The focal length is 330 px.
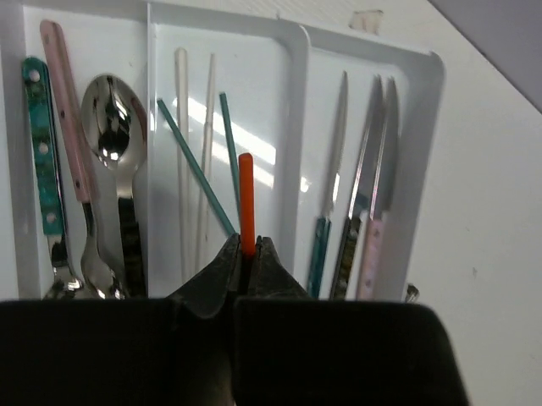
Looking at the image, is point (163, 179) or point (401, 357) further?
point (163, 179)

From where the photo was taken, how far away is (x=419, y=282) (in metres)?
0.32

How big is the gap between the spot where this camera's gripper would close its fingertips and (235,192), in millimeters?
114

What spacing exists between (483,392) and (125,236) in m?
0.42

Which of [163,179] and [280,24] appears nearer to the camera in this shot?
[280,24]

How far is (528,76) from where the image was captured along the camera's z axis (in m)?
0.30

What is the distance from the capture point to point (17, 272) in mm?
228

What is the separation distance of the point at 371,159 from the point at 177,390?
268mm

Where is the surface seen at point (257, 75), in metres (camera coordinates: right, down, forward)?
(-0.005, -0.098, 0.249)

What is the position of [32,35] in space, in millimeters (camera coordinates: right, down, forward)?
(-149, -110, 211)

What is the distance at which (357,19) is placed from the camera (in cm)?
26.5

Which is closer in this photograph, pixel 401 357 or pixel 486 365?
pixel 401 357

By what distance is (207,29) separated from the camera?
234 millimetres

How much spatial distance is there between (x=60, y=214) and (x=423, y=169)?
26.8 centimetres

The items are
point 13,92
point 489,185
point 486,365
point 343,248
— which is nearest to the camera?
point 13,92

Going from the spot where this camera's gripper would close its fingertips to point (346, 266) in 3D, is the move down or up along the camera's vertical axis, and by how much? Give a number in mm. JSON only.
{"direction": "down", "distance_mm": 36}

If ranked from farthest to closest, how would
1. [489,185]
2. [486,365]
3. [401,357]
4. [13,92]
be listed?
[486,365]
[489,185]
[13,92]
[401,357]

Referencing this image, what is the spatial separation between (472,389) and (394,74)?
1.151 feet

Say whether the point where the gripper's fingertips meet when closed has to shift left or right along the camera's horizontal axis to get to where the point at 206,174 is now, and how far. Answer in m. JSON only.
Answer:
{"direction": "left", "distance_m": 0.038}

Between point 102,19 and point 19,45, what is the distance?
0.05m

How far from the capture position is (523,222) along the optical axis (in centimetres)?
34.4

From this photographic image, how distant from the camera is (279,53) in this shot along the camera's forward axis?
250 millimetres

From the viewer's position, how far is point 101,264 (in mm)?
233

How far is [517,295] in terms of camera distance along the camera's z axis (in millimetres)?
360

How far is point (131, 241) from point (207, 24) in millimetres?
161

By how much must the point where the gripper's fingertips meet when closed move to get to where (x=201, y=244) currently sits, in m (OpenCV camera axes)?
(-0.043, 0.013, 0.109)

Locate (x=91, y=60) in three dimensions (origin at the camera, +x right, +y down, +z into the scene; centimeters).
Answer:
(-11.7, -9.8, 22.1)
